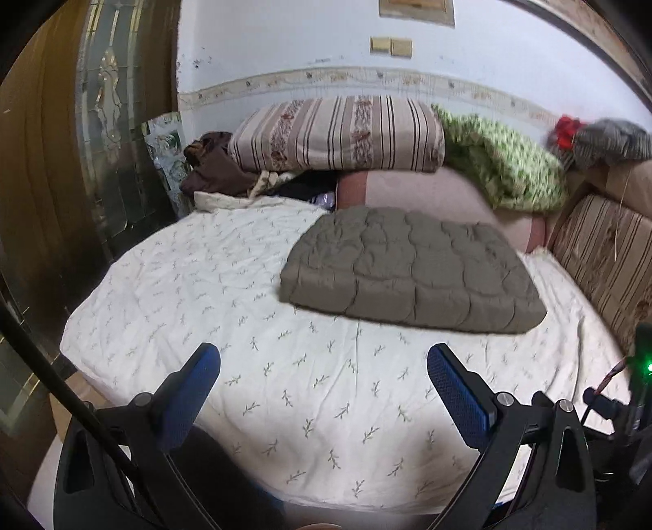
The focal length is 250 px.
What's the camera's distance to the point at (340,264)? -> around 16.1 inches
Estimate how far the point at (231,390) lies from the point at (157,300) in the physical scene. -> around 11.0 inches
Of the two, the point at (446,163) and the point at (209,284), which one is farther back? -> the point at (446,163)
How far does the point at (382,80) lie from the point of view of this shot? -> around 29.8 inches
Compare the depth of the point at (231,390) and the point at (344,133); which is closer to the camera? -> the point at (231,390)
